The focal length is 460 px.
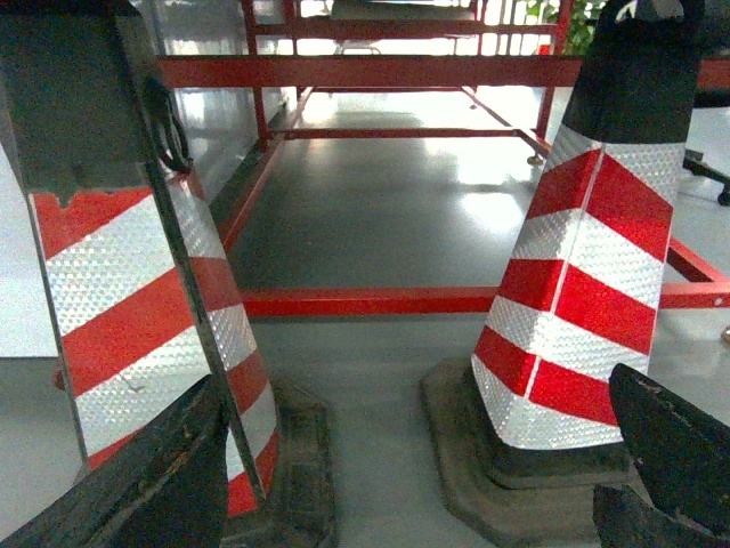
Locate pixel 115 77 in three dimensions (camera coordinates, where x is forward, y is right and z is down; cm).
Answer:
(35.2, -20.0, -16.0)

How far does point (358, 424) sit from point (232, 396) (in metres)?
0.361

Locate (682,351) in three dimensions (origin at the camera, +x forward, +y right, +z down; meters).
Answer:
(0.975, 0.652, 0.141)

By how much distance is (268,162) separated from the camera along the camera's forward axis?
5.560 ft

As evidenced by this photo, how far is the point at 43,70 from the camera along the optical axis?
34.4 cm

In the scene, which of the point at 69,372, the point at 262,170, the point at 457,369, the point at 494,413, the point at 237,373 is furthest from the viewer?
the point at 262,170

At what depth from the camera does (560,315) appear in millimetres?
559

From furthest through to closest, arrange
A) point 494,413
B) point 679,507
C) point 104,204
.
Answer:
point 494,413, point 104,204, point 679,507

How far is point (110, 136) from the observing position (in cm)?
36.8

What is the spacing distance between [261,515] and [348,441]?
8.87 inches

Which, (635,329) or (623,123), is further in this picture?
(635,329)

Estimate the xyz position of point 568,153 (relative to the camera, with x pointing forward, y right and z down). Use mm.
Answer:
(535, 224, -153)

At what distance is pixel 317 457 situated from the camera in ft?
2.250

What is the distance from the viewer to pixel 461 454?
0.724 meters

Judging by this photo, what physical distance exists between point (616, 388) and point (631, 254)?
0.495 meters

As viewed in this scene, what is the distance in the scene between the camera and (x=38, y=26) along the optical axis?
0.333 m

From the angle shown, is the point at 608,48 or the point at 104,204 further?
the point at 608,48

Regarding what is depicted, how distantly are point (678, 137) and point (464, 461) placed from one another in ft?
1.706

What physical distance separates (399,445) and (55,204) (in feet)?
1.957

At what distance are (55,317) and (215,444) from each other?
429mm

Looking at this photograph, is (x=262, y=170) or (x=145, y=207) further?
(x=262, y=170)

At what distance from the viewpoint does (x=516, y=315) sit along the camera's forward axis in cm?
63.3

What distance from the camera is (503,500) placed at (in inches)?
25.77
